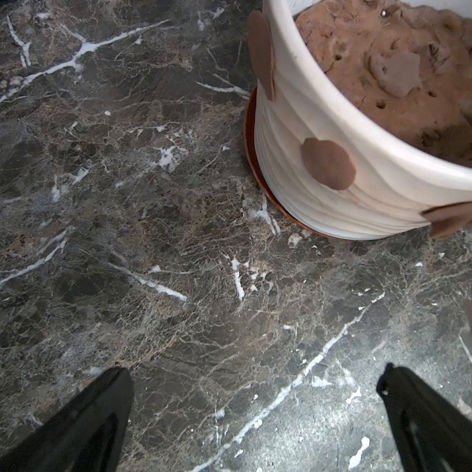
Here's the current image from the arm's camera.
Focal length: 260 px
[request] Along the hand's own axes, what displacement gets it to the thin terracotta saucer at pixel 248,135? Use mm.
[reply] Left by 8 mm, up by 45 mm, forward by 226 mm
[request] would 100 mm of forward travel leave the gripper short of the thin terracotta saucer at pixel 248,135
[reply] Yes
